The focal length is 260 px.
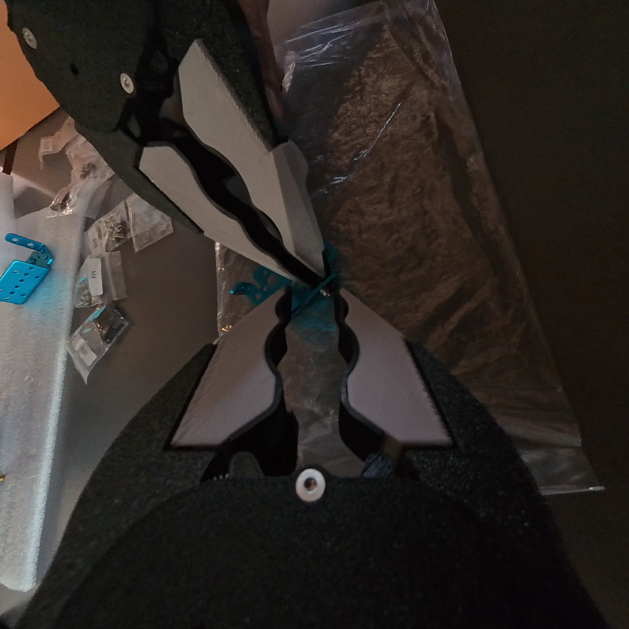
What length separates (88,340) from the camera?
212 mm

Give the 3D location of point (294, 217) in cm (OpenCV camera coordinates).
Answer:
(-0.9, -4.4, 12.1)

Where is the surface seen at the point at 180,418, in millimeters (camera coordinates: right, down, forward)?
(-35, 27, 68)

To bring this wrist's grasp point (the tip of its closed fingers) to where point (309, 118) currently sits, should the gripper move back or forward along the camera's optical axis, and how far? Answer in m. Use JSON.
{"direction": "forward", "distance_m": 0.035}

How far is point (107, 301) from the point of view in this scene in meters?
0.21

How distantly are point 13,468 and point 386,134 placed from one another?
373mm

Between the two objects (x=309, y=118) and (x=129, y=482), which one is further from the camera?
(x=309, y=118)

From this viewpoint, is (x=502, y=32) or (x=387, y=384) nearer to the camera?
(x=387, y=384)

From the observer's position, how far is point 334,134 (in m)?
0.18

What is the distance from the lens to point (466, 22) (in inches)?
6.42

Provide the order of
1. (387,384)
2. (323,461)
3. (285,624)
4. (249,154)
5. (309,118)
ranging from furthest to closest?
(309,118), (323,461), (249,154), (387,384), (285,624)

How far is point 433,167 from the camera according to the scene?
15.3cm

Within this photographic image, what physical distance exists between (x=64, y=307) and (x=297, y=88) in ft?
0.86

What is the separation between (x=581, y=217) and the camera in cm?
12.7

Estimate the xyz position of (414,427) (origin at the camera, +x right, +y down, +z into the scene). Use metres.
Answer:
(0.025, 0.029, 0.067)

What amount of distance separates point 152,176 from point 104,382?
164 mm

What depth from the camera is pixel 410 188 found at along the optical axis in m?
0.16

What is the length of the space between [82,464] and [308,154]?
27.8 centimetres

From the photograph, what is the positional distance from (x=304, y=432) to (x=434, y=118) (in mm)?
200

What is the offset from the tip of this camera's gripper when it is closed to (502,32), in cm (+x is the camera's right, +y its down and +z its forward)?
(11.0, -15.1, 0.2)

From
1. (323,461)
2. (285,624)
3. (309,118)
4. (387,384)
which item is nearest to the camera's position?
(285,624)

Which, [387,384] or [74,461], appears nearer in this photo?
[387,384]

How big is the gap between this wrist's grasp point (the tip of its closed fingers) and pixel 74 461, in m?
0.22

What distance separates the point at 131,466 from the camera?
5.8 centimetres

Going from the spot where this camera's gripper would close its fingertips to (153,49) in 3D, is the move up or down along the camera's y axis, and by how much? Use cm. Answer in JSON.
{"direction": "up", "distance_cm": 8.3}

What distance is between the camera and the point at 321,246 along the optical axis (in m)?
0.13
